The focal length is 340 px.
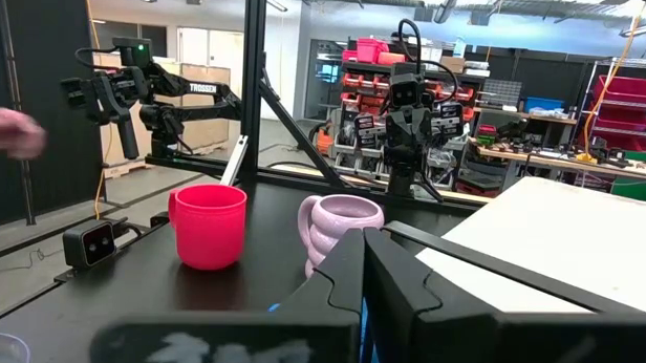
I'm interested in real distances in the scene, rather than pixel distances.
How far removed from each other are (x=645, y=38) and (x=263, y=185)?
15.547 feet

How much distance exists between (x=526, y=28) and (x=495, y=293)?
476.9 cm

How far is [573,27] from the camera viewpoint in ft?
12.422

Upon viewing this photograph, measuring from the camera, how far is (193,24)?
4.467 m

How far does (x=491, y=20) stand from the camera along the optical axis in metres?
4.026

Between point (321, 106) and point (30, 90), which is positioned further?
point (321, 106)

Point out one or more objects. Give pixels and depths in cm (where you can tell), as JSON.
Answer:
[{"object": "pink mug", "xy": [340, 230]}, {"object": "red mug", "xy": [210, 223], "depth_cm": 40.2}]

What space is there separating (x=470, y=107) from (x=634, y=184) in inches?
35.25

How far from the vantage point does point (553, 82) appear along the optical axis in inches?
131.52

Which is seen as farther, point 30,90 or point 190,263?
point 30,90

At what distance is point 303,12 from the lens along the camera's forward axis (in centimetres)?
461.3

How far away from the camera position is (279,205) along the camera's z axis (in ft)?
2.185

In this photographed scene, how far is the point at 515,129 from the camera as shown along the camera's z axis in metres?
2.208

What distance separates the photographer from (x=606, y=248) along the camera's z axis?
0.269m

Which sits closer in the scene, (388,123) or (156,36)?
(388,123)

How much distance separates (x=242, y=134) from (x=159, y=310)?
475 millimetres

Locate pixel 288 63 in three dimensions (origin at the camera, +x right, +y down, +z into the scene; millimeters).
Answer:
(-477, -1656, 4743)

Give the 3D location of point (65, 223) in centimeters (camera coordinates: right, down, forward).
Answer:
(-168.1, 27.7, 220.5)
